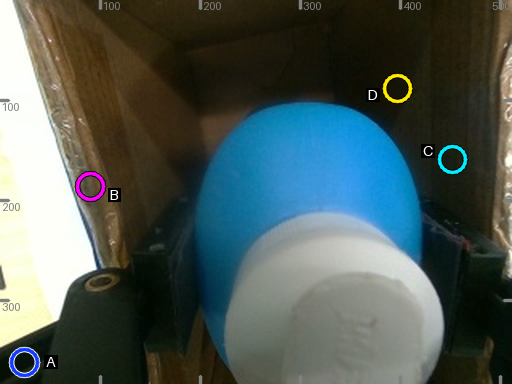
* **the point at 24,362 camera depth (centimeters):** 6.4
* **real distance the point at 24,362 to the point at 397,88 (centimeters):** 13.2
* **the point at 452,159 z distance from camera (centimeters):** 9.6
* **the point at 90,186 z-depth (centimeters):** 8.0
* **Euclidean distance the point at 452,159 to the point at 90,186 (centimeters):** 9.5
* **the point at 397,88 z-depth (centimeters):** 12.5
